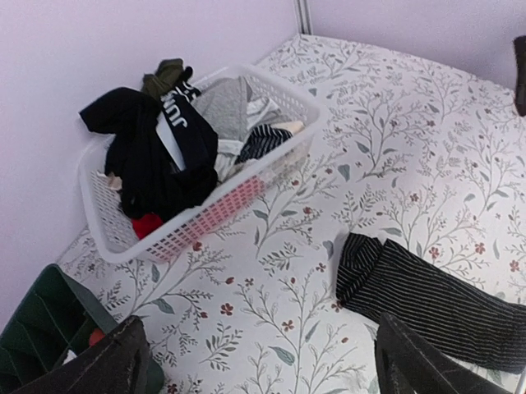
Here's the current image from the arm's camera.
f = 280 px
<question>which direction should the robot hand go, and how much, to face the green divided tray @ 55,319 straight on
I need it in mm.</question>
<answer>289 to the left, then 199 down</answer>
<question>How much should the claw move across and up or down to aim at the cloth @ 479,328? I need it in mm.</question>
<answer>253 to the right, then 154 down</answer>
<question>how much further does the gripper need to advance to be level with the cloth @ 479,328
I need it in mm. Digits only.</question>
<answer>78</answer>
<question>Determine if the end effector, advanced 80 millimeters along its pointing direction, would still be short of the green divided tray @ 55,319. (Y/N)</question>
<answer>Y</answer>
